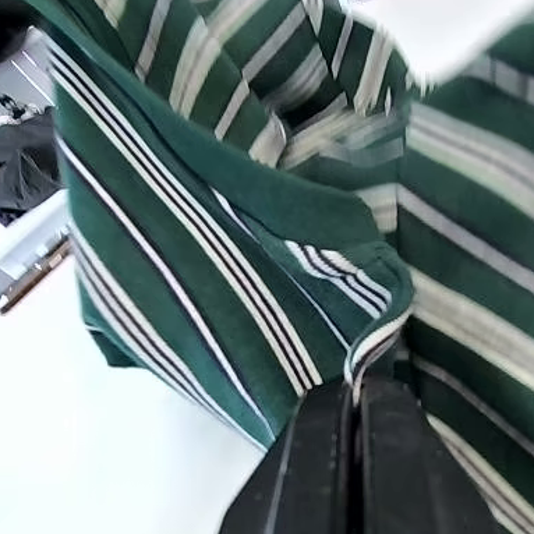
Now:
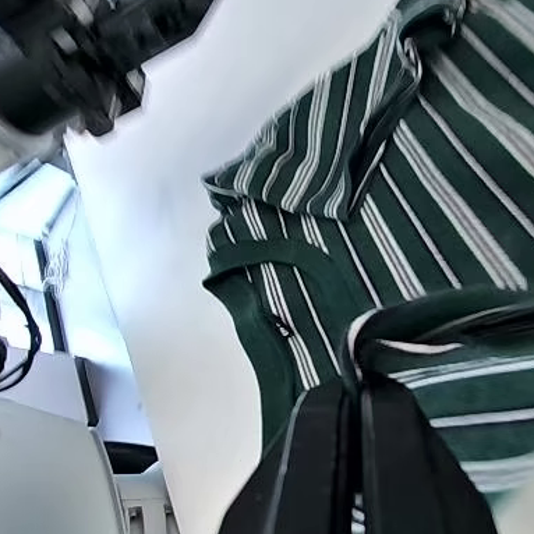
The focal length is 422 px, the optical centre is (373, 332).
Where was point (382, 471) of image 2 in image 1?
on the gripper
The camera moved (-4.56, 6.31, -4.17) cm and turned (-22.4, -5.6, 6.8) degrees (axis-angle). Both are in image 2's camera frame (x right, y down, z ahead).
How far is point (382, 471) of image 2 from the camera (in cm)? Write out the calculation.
Match in image 1: it moves with the camera, so can't triangulate
Depth by eye ≈ 6.3 cm
